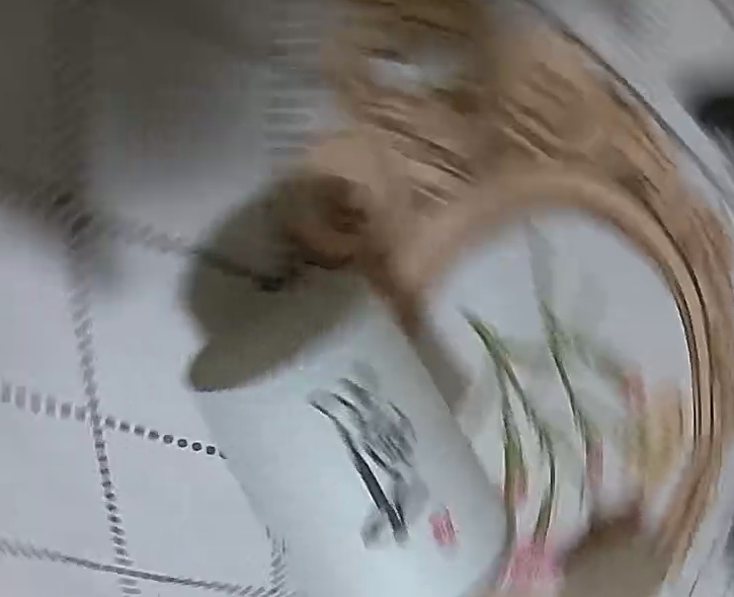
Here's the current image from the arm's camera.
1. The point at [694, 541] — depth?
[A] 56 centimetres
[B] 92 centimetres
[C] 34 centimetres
C
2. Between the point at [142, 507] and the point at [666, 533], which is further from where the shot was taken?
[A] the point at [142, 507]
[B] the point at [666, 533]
B
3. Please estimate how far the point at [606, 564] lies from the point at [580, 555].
3 centimetres
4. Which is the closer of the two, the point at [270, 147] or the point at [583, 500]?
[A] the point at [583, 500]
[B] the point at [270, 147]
B
